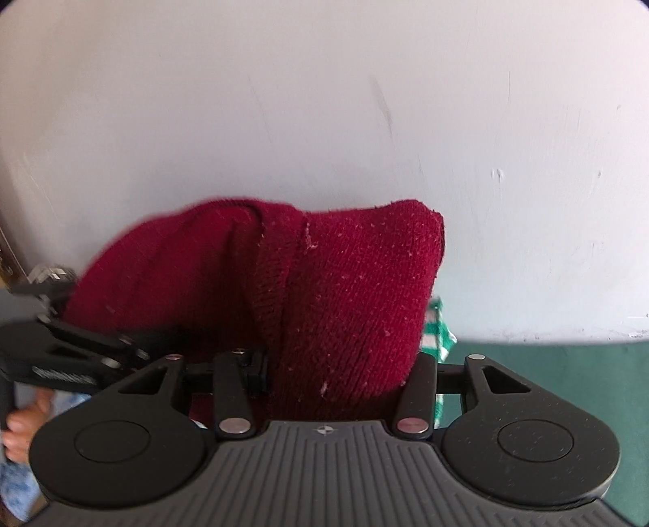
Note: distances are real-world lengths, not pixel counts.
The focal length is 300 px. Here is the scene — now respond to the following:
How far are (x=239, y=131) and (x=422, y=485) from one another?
261mm

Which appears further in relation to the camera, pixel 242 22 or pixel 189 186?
pixel 189 186

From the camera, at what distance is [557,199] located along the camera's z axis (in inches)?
7.79

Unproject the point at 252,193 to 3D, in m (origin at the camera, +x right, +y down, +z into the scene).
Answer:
(-0.066, -0.065, 0.266)

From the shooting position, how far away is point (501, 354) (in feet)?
0.825

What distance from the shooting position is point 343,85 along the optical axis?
0.196 m

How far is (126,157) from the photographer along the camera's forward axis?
27.3 centimetres

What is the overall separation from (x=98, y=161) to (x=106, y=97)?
0.086 m

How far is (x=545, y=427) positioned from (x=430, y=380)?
0.035 meters

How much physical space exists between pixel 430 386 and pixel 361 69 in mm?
205

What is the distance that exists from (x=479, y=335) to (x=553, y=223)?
0.134m

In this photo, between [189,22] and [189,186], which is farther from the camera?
[189,186]

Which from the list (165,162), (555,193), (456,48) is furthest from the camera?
(165,162)

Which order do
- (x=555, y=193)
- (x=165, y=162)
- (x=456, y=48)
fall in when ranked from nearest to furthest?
(x=456, y=48) → (x=555, y=193) → (x=165, y=162)

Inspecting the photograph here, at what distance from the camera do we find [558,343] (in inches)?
9.34

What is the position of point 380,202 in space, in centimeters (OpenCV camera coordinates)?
(4.4, -5.2, 24.4)

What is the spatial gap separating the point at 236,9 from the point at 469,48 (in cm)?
17.7

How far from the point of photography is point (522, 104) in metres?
0.167

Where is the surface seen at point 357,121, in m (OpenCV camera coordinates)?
(0.023, -0.107, 0.210)

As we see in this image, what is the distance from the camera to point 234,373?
0.080 metres

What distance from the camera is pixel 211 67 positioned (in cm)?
20.3

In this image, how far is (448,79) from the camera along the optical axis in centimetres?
17.4

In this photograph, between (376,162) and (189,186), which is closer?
(376,162)
